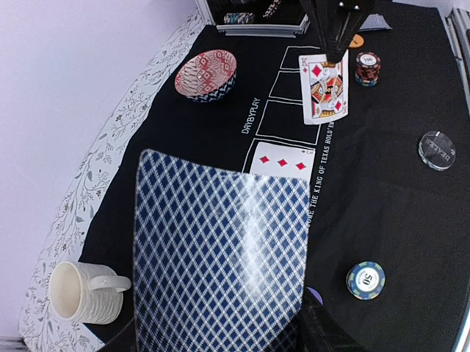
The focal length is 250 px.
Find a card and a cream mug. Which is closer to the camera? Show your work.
Card: at (273, 159), depth: about 34.9 cm
Cream mug: at (85, 291), depth: about 27.2 cm
Compare the depths: 27.2 < 34.9
Answer: cream mug
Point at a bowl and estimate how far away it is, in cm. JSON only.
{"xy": [206, 77], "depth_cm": 46.2}
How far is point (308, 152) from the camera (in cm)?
34.2
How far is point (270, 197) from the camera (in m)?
0.08
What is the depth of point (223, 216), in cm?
7.2
